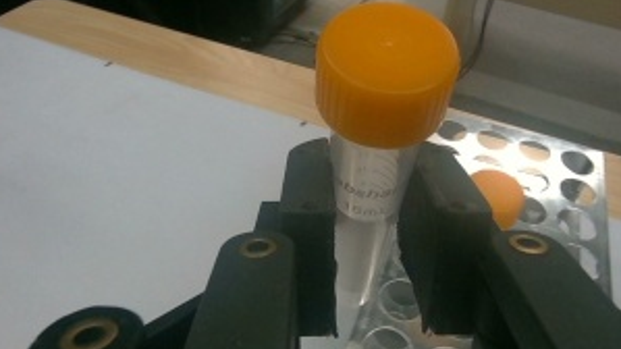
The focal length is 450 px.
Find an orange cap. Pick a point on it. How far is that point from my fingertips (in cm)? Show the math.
Where the fingertips would meet: pixel (369, 209), depth ≈ 11.2 cm
Orange cap: pixel (387, 55), depth ≈ 6.1 cm
Ahead = object depth - fingertip depth = 6.1 - 11.2 = -5.1 cm
Right of the fingertips ≈ -0.2 cm
Down from the fingertips ≈ -2.4 cm
Straight-line distance = √(ahead² + right² + down²) = √((-5.1)² + (-0.2)² + (-2.4)²) = 5.6 cm
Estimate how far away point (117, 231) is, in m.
0.291
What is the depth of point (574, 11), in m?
1.254
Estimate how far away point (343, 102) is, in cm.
6.2
